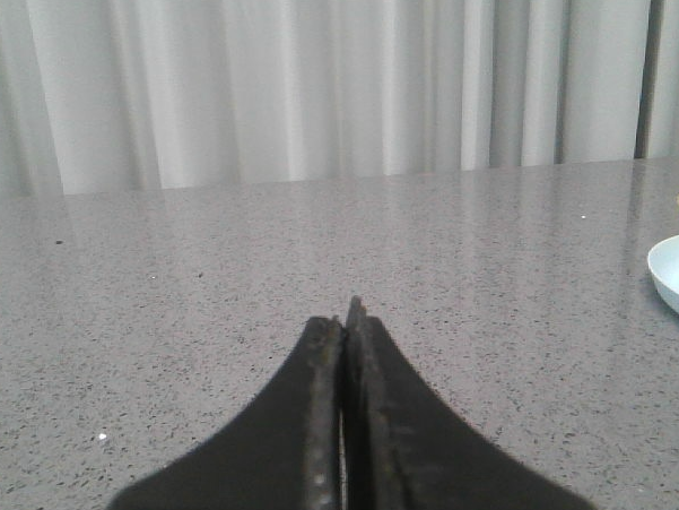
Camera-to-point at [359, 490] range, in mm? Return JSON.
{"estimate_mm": 85}

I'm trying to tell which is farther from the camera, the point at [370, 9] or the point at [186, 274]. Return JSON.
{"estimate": "point at [370, 9]"}

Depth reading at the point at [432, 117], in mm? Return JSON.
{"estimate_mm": 755}

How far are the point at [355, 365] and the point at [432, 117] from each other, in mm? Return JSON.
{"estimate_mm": 694}

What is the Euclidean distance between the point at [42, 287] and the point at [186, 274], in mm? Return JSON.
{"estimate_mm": 112}

